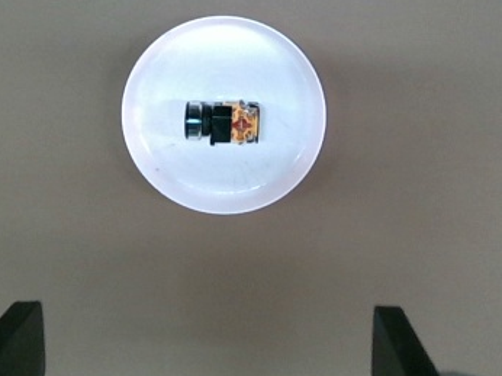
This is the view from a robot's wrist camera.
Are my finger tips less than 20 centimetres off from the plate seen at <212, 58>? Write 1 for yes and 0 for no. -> 0
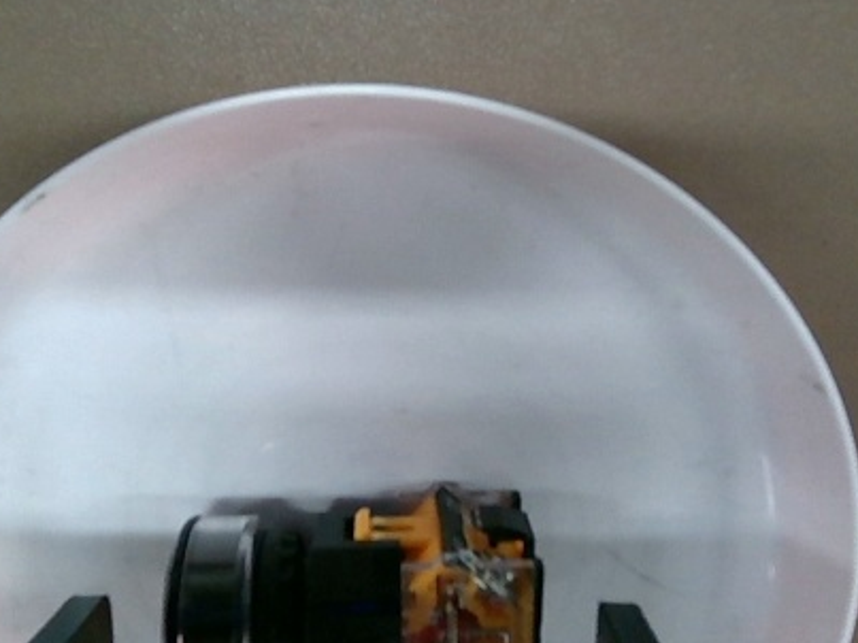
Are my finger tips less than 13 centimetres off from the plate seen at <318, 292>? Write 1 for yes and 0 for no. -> 1
